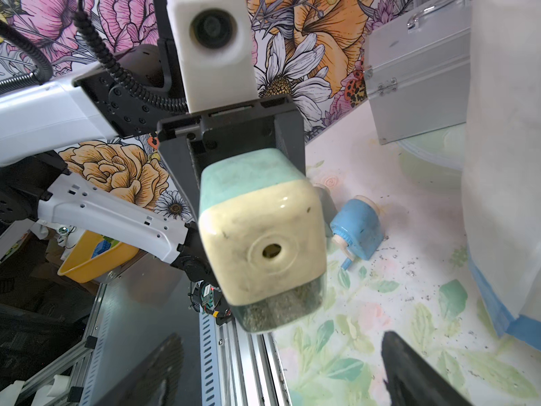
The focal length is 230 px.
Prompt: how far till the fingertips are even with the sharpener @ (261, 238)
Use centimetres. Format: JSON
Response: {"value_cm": 1.5}

